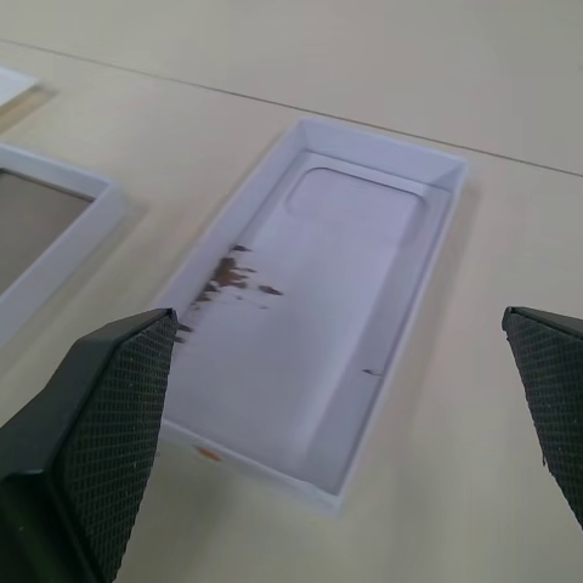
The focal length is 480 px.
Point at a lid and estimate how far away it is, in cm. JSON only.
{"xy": [318, 304], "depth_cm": 22.1}
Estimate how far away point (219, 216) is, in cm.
23.7
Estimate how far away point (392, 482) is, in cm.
17.3
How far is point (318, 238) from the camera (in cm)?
24.4
